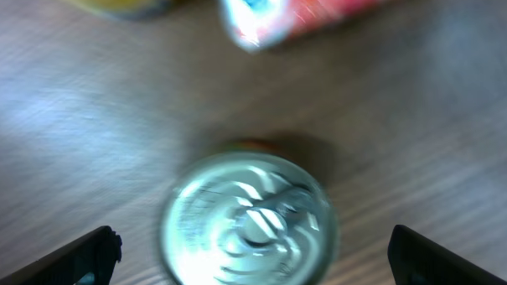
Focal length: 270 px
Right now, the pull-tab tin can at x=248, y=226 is 2 cm from the gripper tips.
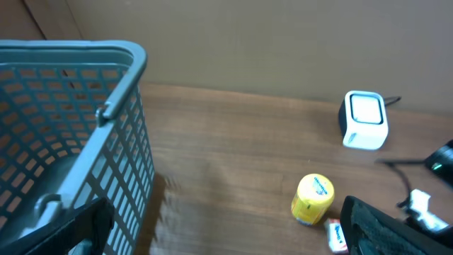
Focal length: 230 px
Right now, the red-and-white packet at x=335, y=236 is 37 cm from the gripper tips.
